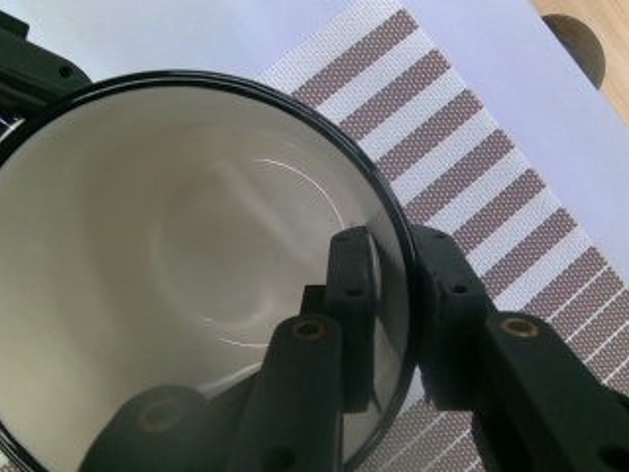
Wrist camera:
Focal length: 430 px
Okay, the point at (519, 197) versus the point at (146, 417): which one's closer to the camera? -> point at (146, 417)
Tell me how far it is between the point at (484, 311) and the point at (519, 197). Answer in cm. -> 13.5
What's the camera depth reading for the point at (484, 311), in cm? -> 6.8
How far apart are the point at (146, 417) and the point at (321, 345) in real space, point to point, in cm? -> 2.5
